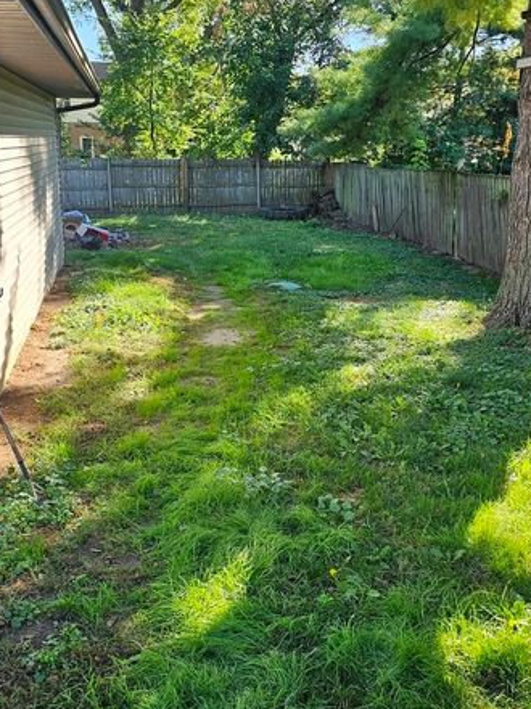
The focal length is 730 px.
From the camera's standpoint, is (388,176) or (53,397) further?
(388,176)

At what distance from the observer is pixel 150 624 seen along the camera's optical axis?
2550 mm

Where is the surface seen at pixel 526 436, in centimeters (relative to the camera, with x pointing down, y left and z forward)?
(45, -143, 395)

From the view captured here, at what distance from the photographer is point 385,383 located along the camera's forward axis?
16.0ft

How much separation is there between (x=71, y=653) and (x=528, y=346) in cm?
435

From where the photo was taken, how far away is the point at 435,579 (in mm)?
2741

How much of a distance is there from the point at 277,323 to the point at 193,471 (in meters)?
3.07

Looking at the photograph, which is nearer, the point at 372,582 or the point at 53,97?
the point at 372,582

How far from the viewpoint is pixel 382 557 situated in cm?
292

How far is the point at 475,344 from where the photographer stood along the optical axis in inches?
225

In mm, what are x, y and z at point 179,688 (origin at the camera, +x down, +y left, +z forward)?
(1006, 258, 2231)

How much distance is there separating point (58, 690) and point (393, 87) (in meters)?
11.3

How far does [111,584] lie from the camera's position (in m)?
2.82

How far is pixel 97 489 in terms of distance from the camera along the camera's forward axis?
360 cm

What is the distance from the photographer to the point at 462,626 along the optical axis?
2459mm

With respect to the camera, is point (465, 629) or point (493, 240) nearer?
point (465, 629)

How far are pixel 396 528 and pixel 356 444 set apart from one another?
89cm

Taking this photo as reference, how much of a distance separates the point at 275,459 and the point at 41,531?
122 centimetres

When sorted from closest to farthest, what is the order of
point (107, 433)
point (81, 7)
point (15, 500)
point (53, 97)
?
point (15, 500) → point (107, 433) → point (53, 97) → point (81, 7)

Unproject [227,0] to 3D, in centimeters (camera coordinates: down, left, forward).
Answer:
(-1037, 110, 2095)

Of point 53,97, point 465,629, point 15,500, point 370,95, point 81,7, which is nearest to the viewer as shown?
point 465,629

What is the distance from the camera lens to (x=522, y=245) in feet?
19.7

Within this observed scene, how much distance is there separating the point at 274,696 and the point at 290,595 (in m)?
0.53
